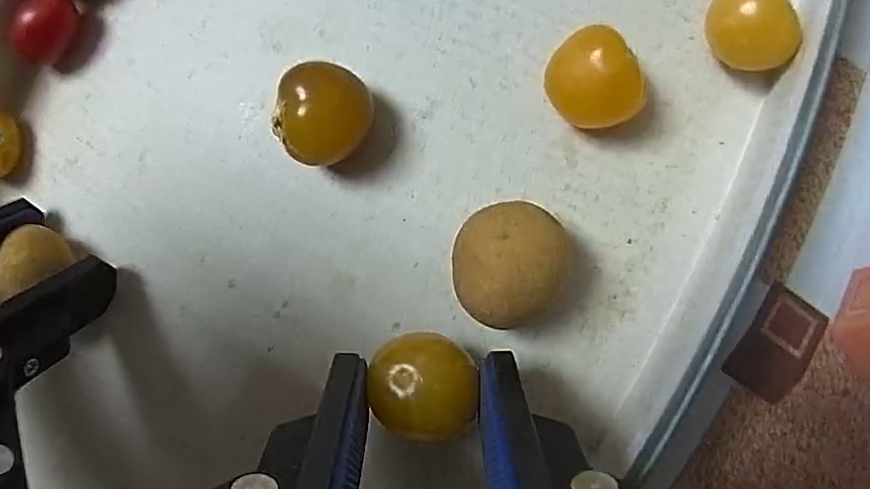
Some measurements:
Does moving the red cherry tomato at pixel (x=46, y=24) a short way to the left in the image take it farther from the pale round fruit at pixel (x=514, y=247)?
yes
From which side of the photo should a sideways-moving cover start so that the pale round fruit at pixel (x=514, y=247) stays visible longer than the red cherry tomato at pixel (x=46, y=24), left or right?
left
